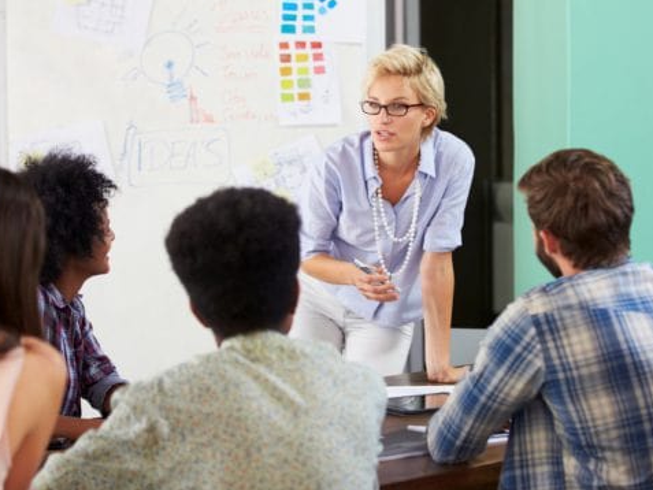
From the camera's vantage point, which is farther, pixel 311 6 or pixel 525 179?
pixel 311 6

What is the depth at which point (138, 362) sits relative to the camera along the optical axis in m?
4.74

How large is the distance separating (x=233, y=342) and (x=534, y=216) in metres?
0.62

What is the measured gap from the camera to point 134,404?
1822 mm

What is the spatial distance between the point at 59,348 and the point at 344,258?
1.21 m

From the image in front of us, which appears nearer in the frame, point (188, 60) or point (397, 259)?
point (397, 259)

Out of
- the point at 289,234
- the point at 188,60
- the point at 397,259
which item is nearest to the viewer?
the point at 289,234

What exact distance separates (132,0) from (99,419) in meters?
2.33

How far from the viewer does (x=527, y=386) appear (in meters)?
2.17

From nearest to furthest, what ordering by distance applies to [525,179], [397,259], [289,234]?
[289,234]
[525,179]
[397,259]

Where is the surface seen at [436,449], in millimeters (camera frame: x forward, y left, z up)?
(2318, -192, -358)

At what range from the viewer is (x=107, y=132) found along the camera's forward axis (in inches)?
182

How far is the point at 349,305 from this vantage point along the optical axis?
3.70m

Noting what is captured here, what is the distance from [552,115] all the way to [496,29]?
3.18ft

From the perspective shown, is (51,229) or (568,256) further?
(51,229)

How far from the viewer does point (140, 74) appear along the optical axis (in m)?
4.62

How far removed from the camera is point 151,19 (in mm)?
4619

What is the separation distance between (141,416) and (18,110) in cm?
291

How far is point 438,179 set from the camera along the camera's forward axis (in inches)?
142

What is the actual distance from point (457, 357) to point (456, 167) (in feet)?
2.06

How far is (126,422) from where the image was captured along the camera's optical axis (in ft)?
5.97

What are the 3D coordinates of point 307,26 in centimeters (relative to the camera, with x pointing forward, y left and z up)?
(475, 7, 78)

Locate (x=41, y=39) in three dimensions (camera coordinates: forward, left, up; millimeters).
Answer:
(4543, 965, 699)
